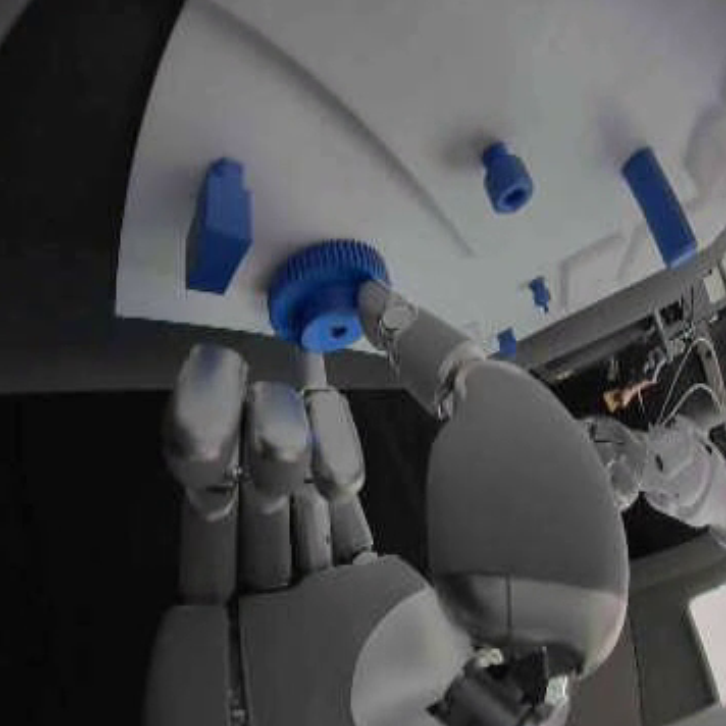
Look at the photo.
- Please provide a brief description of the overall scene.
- A grey robotic hand with jointed fingers reaches towards a pale surface on which several blue parts are placed. The parts include a toothed gear, elongated blocks and smaller pieces. The surroundings are largely dark, with some mechanical parts and wiring visible at the right.
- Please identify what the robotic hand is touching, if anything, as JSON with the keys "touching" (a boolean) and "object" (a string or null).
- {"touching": true, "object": "blue gear"}
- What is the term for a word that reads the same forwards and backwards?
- Such a word is called a palindrome.
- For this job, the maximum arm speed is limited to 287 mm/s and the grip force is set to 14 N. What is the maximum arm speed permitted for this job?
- The maximum arm speed permitted is 287 mm/s.
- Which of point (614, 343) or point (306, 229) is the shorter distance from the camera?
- Point (306, 229).
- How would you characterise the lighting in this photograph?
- Dim and uneven, with dark surroundings.
